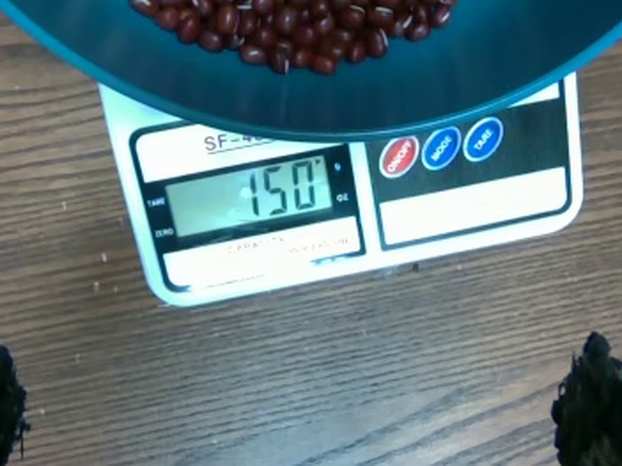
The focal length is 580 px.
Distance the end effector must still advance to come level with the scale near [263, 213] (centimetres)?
Looks like 9.5 cm.
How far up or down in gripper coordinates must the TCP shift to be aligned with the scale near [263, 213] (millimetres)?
Move 22 mm down.
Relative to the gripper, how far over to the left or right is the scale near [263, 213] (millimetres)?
13 mm left, approximately.
